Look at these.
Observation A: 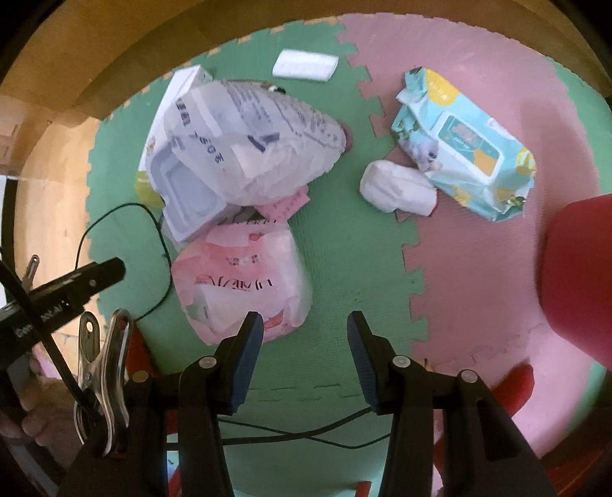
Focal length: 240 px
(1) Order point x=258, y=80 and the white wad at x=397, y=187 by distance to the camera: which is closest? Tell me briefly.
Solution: The white wad at x=397, y=187, I think.
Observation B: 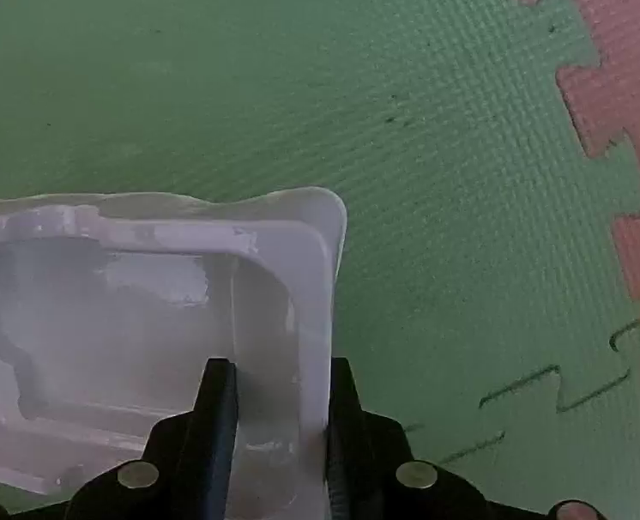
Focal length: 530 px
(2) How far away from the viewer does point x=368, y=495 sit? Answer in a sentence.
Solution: It's roughly 3.1 inches from the lens.
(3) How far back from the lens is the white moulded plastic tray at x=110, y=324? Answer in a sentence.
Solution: That's 4.8 inches.
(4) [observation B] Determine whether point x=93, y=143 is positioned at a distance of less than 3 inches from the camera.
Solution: no
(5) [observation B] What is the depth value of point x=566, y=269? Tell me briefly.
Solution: Roughly 6.7 inches.
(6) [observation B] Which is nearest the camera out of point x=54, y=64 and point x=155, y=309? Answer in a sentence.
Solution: Pretty sure it's point x=155, y=309.
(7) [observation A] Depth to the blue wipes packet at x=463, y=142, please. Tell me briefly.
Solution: Somewhere near 7.6 inches.
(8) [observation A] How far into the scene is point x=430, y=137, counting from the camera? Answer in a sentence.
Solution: Point x=430, y=137 sits about 7.7 inches away.
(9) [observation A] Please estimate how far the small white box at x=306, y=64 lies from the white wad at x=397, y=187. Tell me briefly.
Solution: approx 7.5 inches
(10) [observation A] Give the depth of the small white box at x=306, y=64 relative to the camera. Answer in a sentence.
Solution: The small white box at x=306, y=64 sits about 8.5 inches away.
